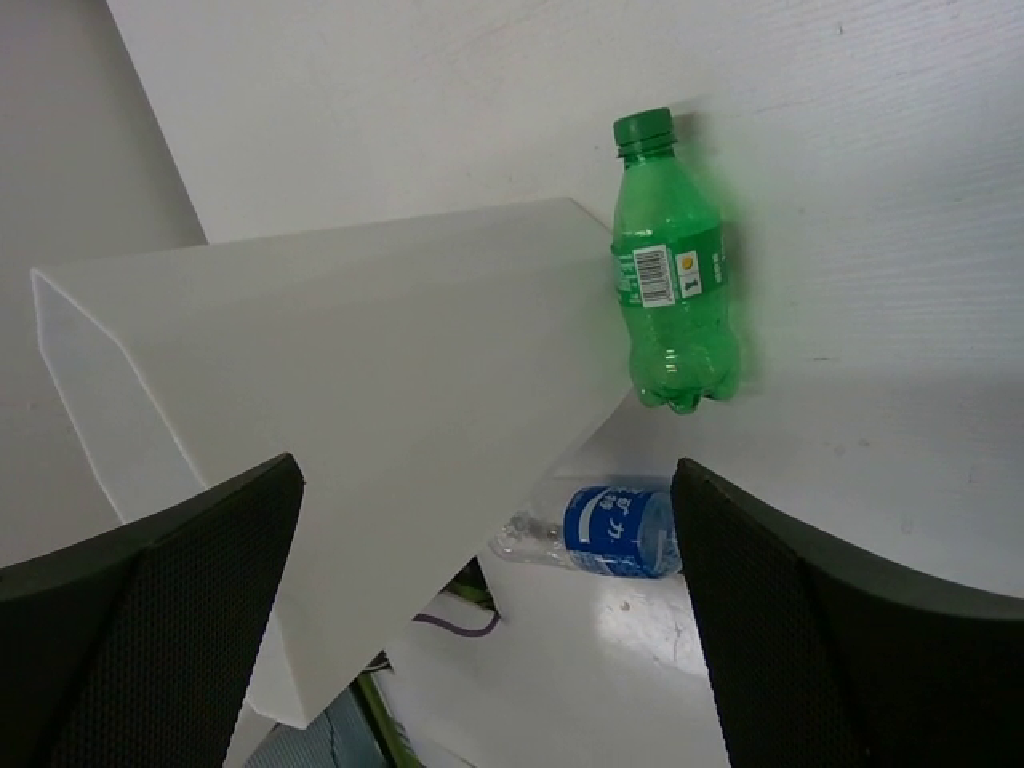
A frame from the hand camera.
Q1. What would the coordinates of the bottle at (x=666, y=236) be in the camera's reference frame (x right, y down, z forward), in mm?
A1. (78, -80, 315)

Q2. where is the blue label relative to the camera? answer as x, y, z in mm, using x right, y down, z forward.
A2. (63, 86, 439)

